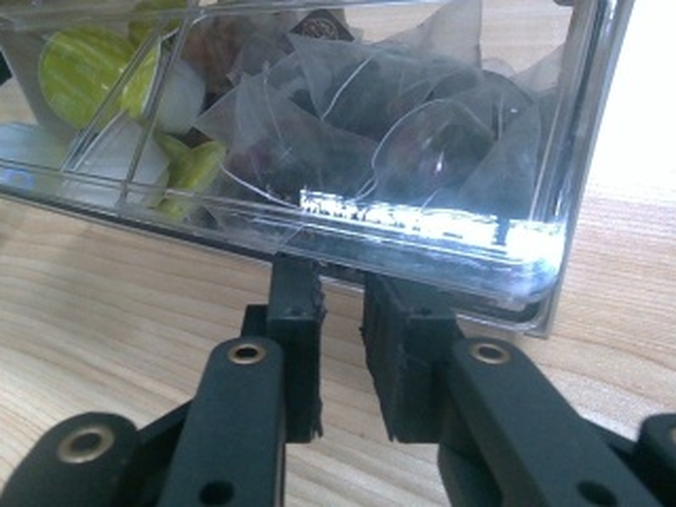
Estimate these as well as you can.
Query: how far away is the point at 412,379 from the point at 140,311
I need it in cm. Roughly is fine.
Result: About 18 centimeters.
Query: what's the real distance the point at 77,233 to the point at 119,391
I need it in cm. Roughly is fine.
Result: About 13 centimeters.
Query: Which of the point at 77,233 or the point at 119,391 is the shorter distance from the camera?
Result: The point at 119,391.
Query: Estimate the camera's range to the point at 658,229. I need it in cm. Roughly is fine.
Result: About 20 centimeters.
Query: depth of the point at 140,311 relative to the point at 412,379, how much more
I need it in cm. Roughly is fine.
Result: About 14 centimeters.
